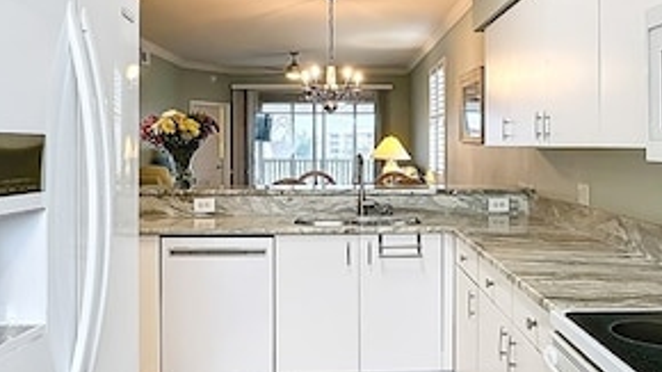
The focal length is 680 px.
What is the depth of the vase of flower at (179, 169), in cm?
437.9
